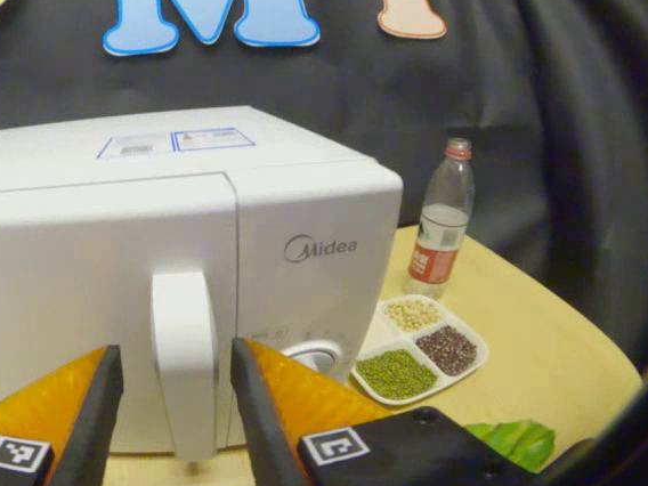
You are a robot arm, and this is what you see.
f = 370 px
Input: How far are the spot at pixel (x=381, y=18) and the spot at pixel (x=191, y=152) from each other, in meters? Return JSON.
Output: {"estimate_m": 0.607}
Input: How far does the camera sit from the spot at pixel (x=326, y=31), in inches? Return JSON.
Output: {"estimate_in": 21.3}
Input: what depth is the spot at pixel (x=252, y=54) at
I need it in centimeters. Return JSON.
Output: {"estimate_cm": 50.5}
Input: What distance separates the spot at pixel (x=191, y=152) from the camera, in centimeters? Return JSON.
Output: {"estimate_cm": 17.2}
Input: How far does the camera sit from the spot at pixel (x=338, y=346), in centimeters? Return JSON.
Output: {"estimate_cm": 20.0}
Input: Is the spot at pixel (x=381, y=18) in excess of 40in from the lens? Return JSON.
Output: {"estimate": false}
